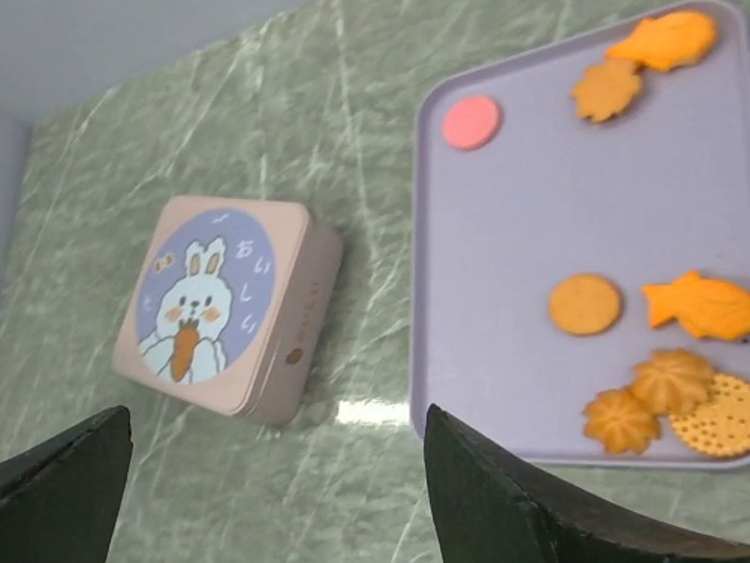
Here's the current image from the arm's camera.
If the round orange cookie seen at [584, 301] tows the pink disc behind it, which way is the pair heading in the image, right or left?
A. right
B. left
A. right
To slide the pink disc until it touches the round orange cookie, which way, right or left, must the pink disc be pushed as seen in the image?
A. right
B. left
A. right
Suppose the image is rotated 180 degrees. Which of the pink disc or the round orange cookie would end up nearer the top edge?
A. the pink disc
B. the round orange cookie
B. the round orange cookie
